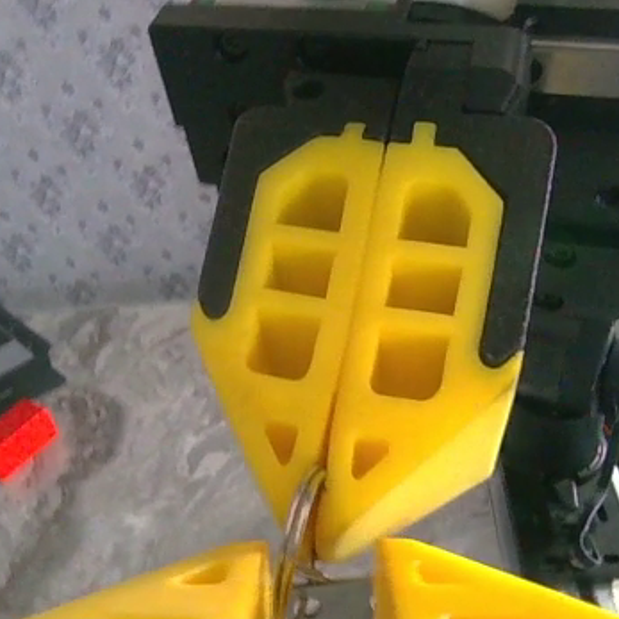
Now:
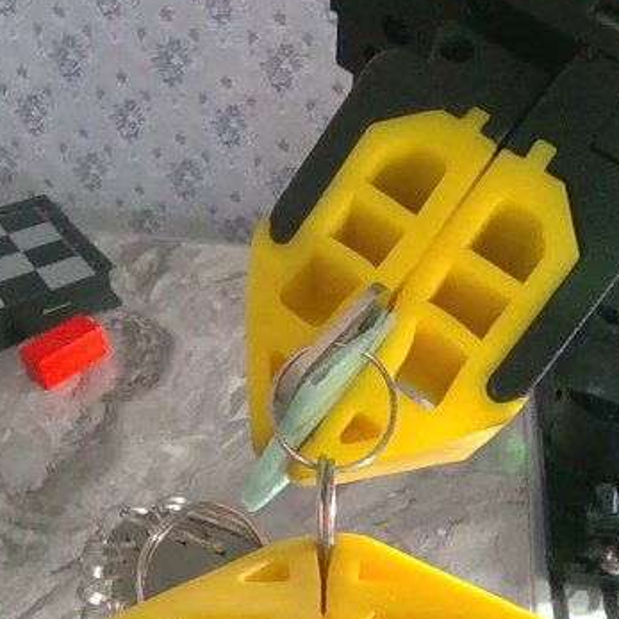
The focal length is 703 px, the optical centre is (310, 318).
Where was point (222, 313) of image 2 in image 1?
[168, 373]
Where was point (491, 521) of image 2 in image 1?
[461, 536]
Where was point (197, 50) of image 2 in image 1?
[103, 119]
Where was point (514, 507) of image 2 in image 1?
[481, 518]
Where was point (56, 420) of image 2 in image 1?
[12, 512]
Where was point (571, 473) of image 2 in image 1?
[530, 475]
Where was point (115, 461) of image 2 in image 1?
[78, 543]
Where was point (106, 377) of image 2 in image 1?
[59, 459]
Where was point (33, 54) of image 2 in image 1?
out of view
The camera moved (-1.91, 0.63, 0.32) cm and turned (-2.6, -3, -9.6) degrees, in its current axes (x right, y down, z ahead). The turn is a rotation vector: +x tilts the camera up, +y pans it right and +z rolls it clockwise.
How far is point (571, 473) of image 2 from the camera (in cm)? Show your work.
In image 1: (530, 475)
Lens distortion: small
With the camera's turn undone = (530, 475) rotated by (2.6, 3, 9.6) degrees = (541, 482)
Parallax in x = 541 − 571 = -30 px
Pixels from centre = 541 − 310 = 231 px
Depth = (focal length × move right − pixels from centre × move ahead) / parallax = (703 × (-1.91) − 231 × 0.32) / (-30) = (-1342.73 − 73.92) / (-30) = -1416.65 / (-30) = 47.2 cm
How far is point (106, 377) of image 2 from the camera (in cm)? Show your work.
In image 1: (59, 459)
Lens distortion: small
With the camera's turn undone = (59, 459) rotated by (2.6, 3, 9.6) degrees = (84, 384)
Parallax in x = 84 − 106 = -22 px
Pixels from centre = 84 − 310 = -226 px
Depth = (focal length × move right − pixels from centre × move ahead) / parallax = (703 × (-1.91) − (-226) × 0.32) / (-22) = (-1342.73 − (-72.32)) / (-22) = -1270.41 / (-22) = 57.7 cm
